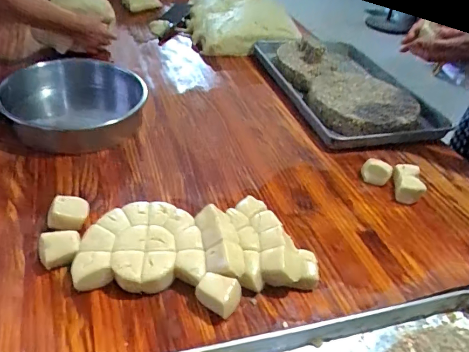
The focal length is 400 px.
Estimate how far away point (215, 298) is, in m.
0.602
